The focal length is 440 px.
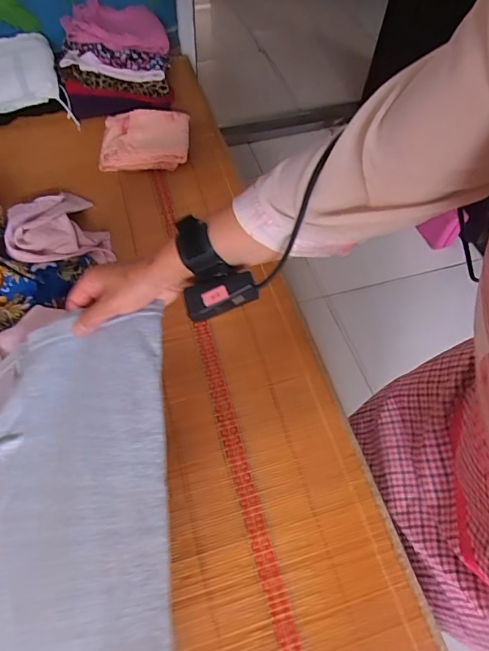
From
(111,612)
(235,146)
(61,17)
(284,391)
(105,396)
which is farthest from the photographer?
(235,146)

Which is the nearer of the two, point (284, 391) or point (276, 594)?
point (276, 594)

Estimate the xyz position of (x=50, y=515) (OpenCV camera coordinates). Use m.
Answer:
(-0.170, 0.165, 0.386)

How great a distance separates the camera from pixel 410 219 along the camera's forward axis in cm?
36.0

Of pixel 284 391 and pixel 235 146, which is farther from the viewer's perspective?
pixel 235 146

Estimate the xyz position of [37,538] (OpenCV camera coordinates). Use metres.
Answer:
(-0.181, 0.184, 0.385)

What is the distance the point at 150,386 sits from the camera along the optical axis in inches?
16.71

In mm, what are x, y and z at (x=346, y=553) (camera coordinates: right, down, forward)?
(127, 287, 591)

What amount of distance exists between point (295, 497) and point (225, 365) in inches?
8.40

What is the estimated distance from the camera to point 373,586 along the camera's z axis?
1.893 ft

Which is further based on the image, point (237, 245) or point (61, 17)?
point (61, 17)

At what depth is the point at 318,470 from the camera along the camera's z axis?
2.095 ft

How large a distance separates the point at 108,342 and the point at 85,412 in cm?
7.2

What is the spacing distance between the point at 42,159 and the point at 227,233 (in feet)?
2.421

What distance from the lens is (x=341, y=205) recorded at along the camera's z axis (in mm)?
372

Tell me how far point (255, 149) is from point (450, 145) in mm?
1768

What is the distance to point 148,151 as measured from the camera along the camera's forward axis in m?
0.900

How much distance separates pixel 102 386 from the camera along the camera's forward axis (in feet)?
1.400

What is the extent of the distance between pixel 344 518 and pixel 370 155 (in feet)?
1.559

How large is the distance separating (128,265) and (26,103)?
77.0 centimetres

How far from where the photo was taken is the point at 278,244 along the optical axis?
1.319ft

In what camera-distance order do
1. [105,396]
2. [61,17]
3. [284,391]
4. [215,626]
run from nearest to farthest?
1. [105,396]
2. [215,626]
3. [284,391]
4. [61,17]

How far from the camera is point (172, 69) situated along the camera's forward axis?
1.064 m
